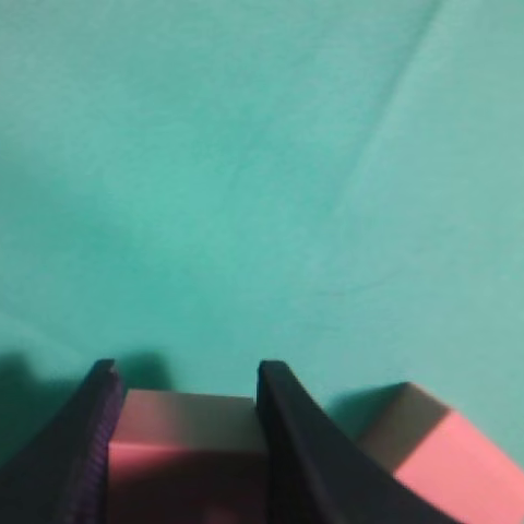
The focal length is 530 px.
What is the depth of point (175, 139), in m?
0.165
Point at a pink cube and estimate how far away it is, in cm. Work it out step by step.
Location: (187, 453)
Edge pixels: (109, 456), (265, 456)
Span in the image = 265 - 109 = 156 px
Real span: about 3.0 cm
Distance from the camera = focal length * real span / span in the image = 530 * 3.0 / 156 = 10.2 cm
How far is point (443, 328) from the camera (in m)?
0.159
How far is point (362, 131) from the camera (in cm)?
16.2
